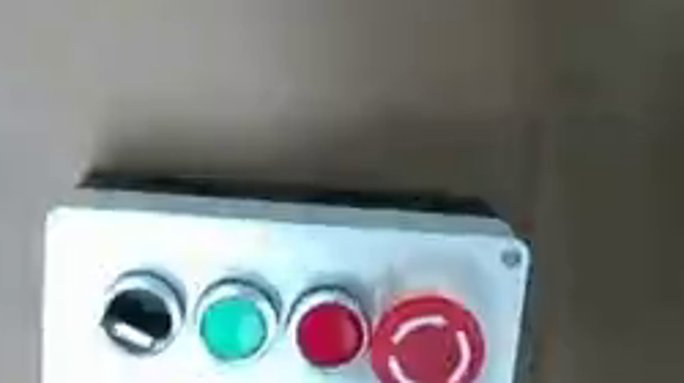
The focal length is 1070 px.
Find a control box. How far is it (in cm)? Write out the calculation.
Location: (285, 326)
Edge pixels: (41, 288), (522, 322)
Apparent size = sqrt((522 - 41)^2 + (322 - 288)^2) = 482 px
Real size: about 17.1 cm
Distance from the camera = focal length * real size / apparent size = 1070 * 17.1 / 482 = 38.0 cm
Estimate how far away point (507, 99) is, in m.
0.425
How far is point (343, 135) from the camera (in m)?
0.430
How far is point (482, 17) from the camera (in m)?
0.418
